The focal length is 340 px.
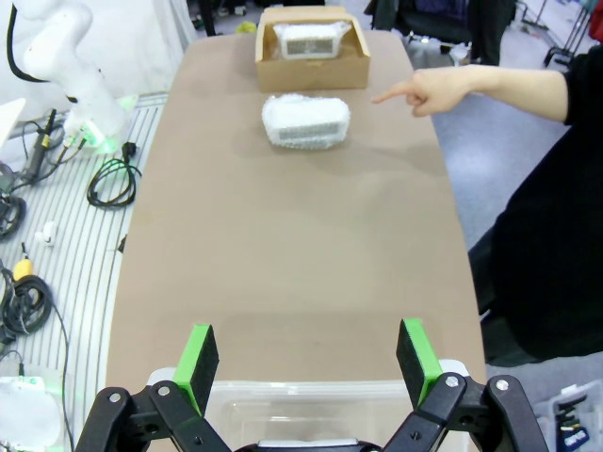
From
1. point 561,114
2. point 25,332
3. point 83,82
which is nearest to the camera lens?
point 561,114

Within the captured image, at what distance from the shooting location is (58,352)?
0.595 meters

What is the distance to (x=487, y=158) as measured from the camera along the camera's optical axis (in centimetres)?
176.5

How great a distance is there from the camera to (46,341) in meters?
0.606

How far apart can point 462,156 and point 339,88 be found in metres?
1.325

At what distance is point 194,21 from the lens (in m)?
2.360

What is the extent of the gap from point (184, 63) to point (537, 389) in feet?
6.174

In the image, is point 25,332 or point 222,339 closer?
point 222,339

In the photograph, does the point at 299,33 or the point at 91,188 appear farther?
the point at 91,188

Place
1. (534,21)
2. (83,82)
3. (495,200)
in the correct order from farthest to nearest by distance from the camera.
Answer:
(534,21) > (495,200) > (83,82)

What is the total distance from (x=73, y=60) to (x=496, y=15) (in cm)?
232.8

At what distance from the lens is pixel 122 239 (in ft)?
2.291

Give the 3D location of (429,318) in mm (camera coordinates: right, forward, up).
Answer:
(195, 492, -131)

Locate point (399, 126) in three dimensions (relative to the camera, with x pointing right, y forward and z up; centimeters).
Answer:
(20.2, 67.1, 22.1)

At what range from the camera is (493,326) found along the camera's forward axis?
0.704m

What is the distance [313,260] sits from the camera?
0.543 metres

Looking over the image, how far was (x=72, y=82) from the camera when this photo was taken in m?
0.661

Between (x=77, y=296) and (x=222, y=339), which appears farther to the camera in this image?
(x=77, y=296)

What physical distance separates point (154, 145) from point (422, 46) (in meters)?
2.379

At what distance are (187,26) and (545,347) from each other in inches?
96.33

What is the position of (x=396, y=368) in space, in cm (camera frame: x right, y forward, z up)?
(13.7, 45.9, -19.6)

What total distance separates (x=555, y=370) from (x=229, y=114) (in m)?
1.745

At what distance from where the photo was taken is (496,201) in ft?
5.368
